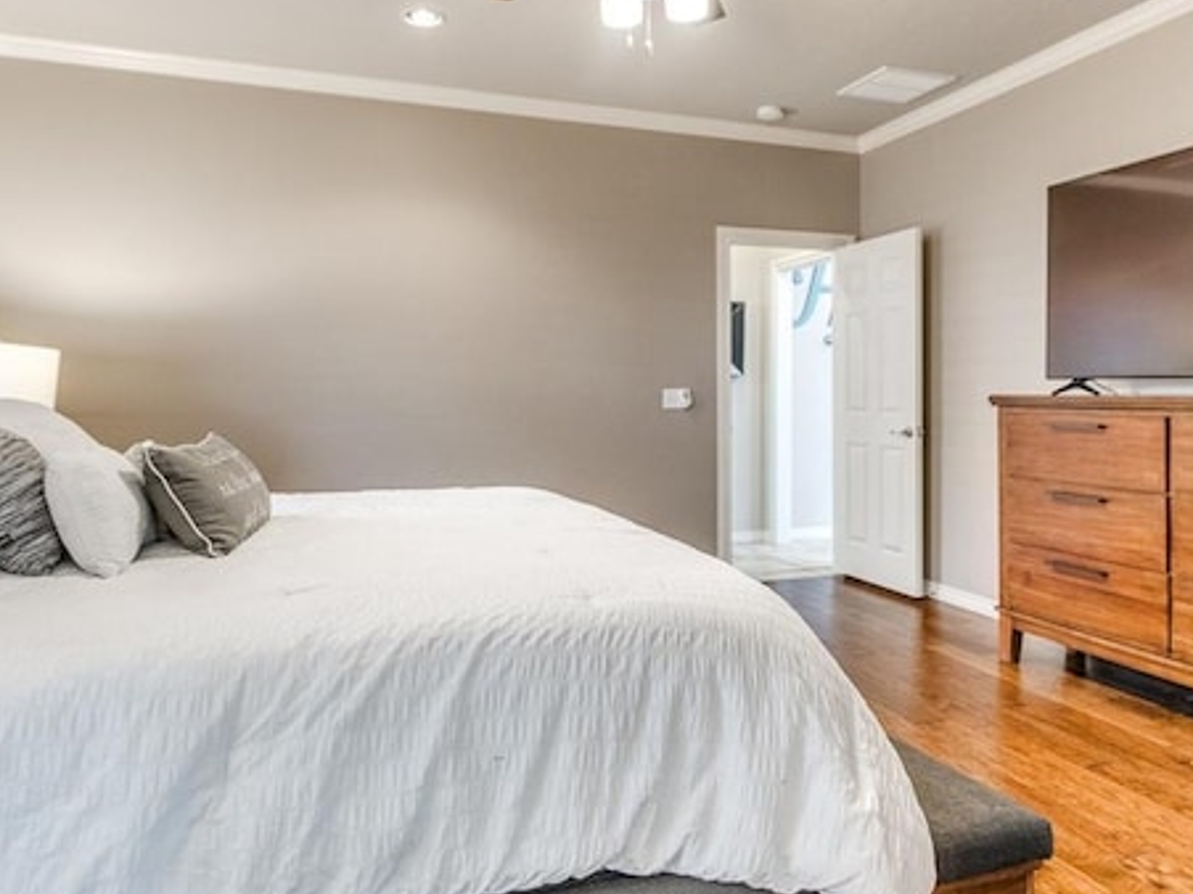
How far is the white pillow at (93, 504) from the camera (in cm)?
163.2
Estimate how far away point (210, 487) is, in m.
1.870
